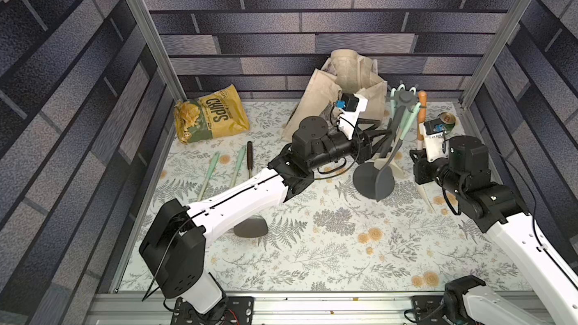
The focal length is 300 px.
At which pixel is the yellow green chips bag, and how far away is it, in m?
(222, 112), 1.097 m
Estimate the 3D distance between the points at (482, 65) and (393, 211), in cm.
65.0
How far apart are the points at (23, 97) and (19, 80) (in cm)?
3.3
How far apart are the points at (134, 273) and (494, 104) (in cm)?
128.7
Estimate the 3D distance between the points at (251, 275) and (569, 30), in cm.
106.2
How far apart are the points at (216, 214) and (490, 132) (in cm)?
106.3
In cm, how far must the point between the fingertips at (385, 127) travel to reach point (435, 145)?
11.7
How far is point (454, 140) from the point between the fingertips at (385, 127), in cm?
15.1
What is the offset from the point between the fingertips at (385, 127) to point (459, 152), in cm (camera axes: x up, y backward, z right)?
-4.8, 12.3, 10.9
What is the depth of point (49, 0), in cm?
62.9
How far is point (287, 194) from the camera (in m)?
0.584
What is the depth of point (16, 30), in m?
0.554
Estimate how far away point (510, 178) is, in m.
0.998
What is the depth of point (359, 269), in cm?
82.4
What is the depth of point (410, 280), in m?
0.808
